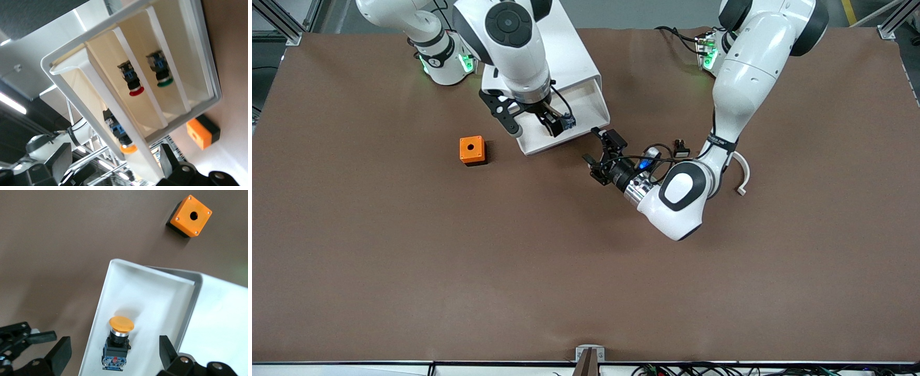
**Question:** Determine the lateral and vertical displacement of the end effector required to align it with the button at x=117, y=343 in the gripper's frame.
**Answer:** Adjust 0.001 m right and 0.033 m down.

**Question:** For this frame, decide whether the end effector is aligned with the drawer at x=112, y=291 to within 0.02 m. Answer yes or no.
**Answer:** No

**Question:** What's the along-axis gap between the gripper tips and the drawer at x=112, y=291?
**Answer:** Roughly 0.064 m ahead of the tips.

**Question:** How far away along the pointing direction is the button at x=117, y=343 from the gripper fingertips?
**Answer:** Estimated 0.049 m.

